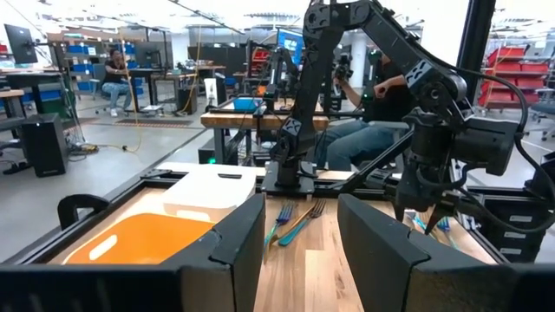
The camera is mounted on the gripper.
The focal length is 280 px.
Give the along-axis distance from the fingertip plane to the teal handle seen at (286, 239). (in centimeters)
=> Approx. 33 centimeters.
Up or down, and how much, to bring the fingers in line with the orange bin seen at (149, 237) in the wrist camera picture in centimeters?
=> 21 centimeters down.
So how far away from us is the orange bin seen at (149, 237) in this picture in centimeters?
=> Approximately 44 centimeters.
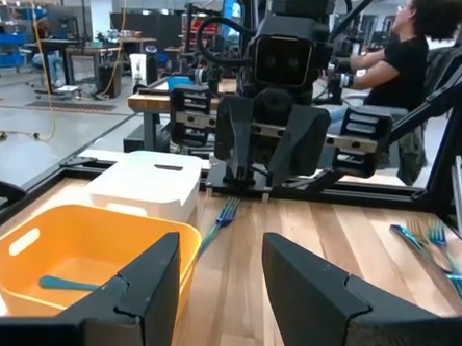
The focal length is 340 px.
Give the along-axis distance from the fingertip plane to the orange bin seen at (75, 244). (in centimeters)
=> Approx. 30 centimeters.
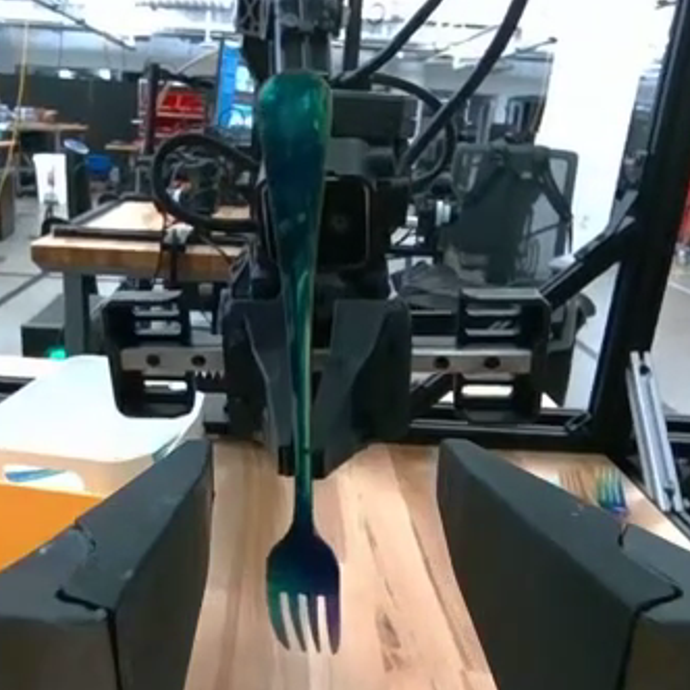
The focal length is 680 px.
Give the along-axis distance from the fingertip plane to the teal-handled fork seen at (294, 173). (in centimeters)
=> Approx. 10 centimeters.
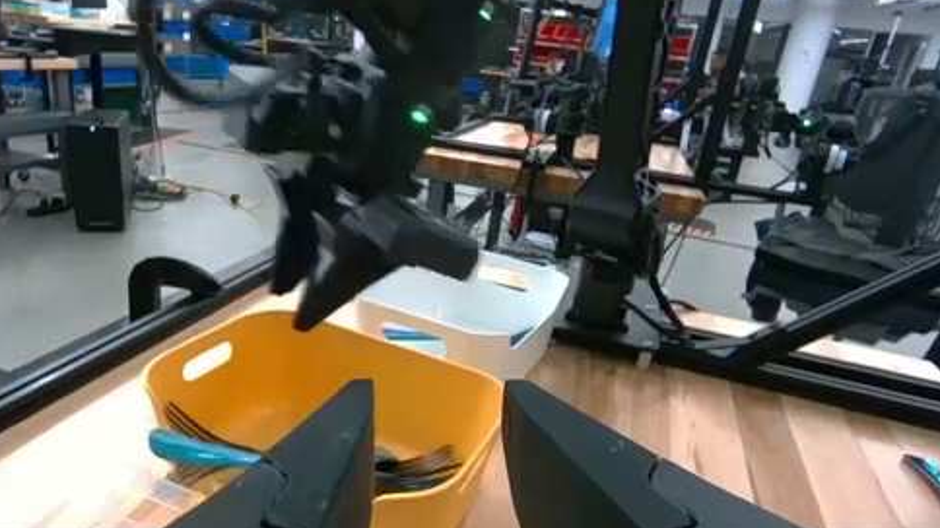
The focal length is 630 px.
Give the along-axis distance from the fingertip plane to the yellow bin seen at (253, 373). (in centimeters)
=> Approx. 33 centimeters.
